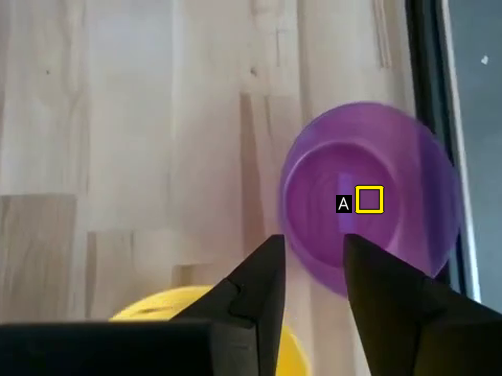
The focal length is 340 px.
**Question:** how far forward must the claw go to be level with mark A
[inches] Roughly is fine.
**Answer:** 5 inches.

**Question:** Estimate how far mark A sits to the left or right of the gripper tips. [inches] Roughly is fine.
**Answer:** Right by 2 inches.

